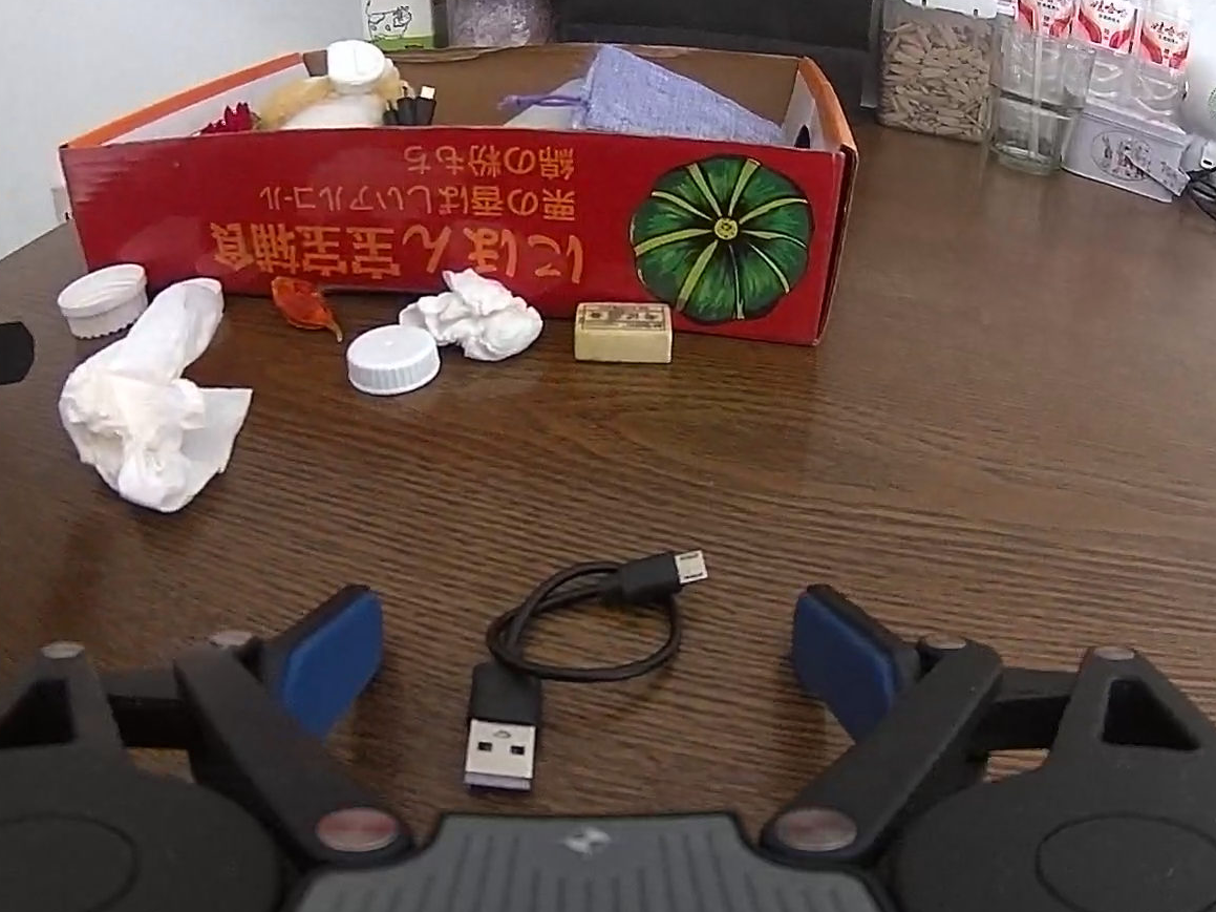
Question: If a hook dragged the white tissue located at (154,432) horizontally until it reached the nearer side edge of the picture, would it move right or left?
Answer: left

Question: Which of the white tissue or the small white cap located at (392,361) could be slid right, as the camera sees it, without getting any closer to the other?
Answer: the small white cap

